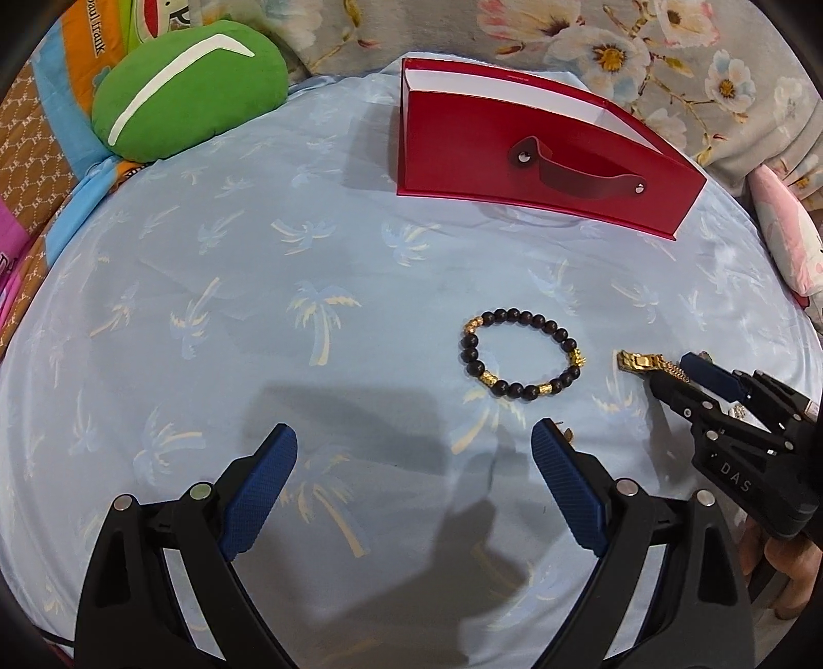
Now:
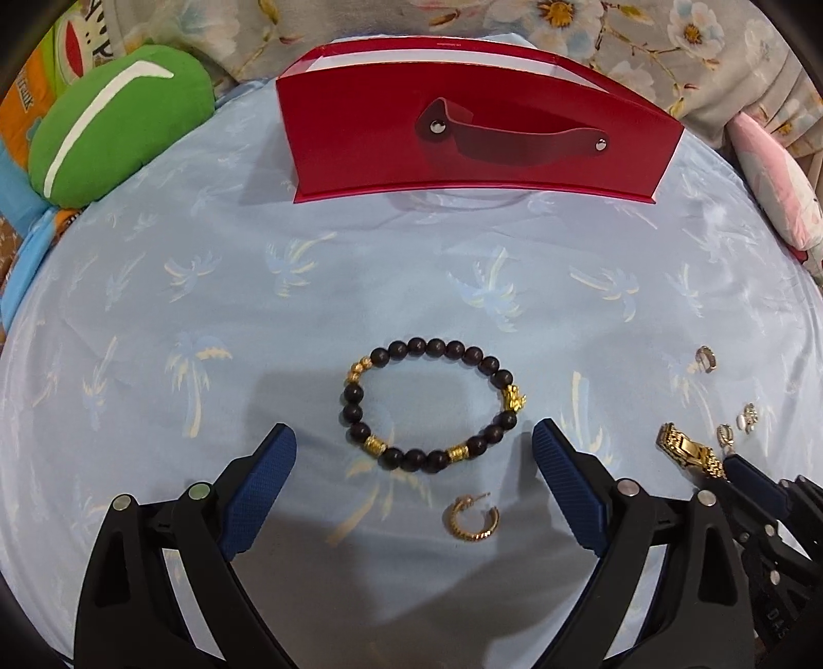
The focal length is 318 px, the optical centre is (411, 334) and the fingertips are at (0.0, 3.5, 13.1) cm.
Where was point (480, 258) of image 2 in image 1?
[550, 262]
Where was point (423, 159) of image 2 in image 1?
[509, 181]
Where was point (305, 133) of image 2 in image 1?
[421, 140]
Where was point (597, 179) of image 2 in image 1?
[632, 215]
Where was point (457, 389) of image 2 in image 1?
[539, 348]
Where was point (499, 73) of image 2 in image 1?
[575, 123]
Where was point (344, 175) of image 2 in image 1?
[445, 181]
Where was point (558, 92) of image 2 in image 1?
[617, 145]
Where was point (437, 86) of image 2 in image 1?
[531, 126]
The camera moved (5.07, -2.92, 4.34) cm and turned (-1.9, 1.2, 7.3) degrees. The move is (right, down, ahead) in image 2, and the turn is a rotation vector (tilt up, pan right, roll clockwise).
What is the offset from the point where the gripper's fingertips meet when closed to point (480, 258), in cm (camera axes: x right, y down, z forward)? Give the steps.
In image 1: (550, 262)
Lens distortion: too large to triangulate
Depth by eye ≈ 16.9 cm
Right of the camera ≈ 3.8 cm
Down from the camera ≈ -4.2 cm
Offset = (right, down, depth) - fingertips = (3.8, -4.2, 16.9) - (0.0, 3.5, 13.1) = (3.8, -7.7, 3.8) cm
Between the fingers? no
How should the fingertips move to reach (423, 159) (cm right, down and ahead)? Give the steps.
In image 1: (509, 181)
Lens distortion: too large to triangulate
Depth by eye ≈ 18.9 cm
Right of the camera ≈ 0.8 cm
Down from the camera ≈ -11.6 cm
Offset = (right, down, depth) - fingertips = (0.8, -11.6, 18.9) - (0.0, 3.5, 13.1) = (0.8, -15.1, 5.8) cm
Between the fingers? no
